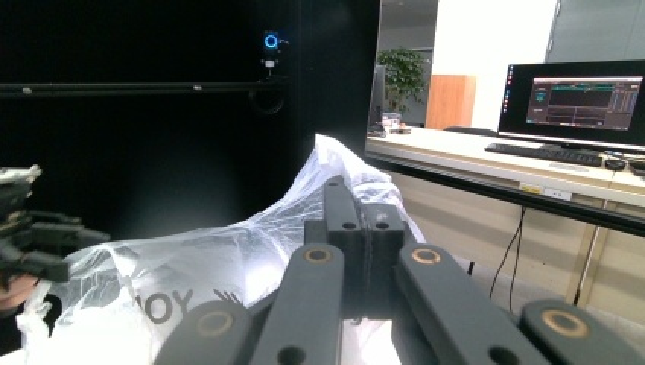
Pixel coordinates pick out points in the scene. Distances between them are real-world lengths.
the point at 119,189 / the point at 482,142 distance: 5.6 feet
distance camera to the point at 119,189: 4.1 feet
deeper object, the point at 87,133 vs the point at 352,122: the point at 352,122
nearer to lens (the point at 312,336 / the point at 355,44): the point at 312,336
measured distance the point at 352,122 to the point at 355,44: 1.1 feet
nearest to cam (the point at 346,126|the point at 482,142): the point at 346,126
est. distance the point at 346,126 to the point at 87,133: 3.2 feet
